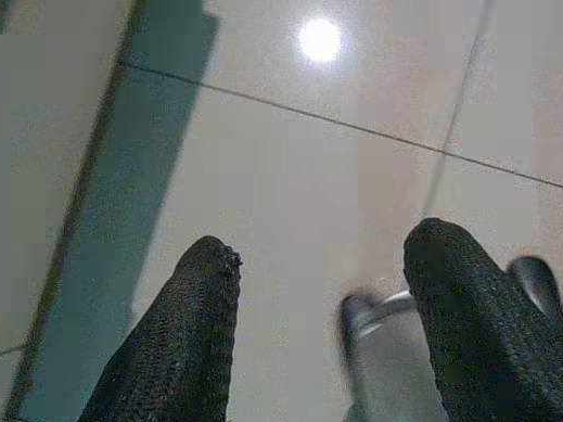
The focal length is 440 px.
Quick one: depth of pixel column 218, row 164?
Answer: roughly 0.664 m
Please verify whether the lens is less than 0.5 m from pixel column 443, row 103.
Answer: no
Report the depth value at pixel column 90, row 193.
Answer: roughly 0.675 m
What depth would a depth sensor at the camera report for pixel column 366, row 4?
Answer: roughly 0.662 m
